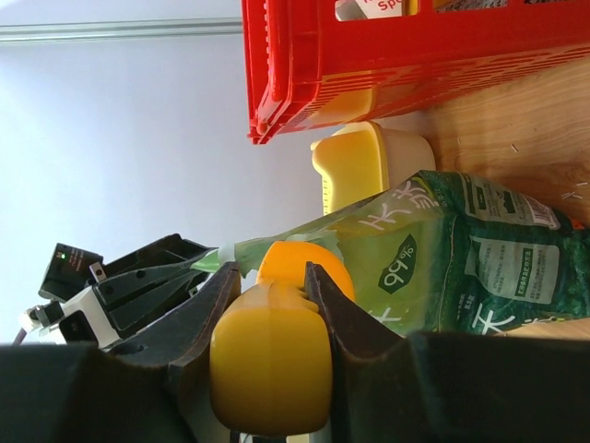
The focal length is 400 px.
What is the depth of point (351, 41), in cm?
18.5
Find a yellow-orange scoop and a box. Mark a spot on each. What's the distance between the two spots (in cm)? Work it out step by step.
Yellow-orange scoop: at (271, 361), depth ≈ 7.9 cm
Box: at (354, 161), depth ≈ 50.9 cm
Offset across the image ≈ 14.8 cm
Depth offset = 50.9 − 7.9 = 43.0 cm
Distance = √(offset across the image² + depth offset²) = √(14.8² + 43.0²) = 45.5 cm
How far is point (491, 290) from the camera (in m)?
0.310
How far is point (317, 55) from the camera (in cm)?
17.9
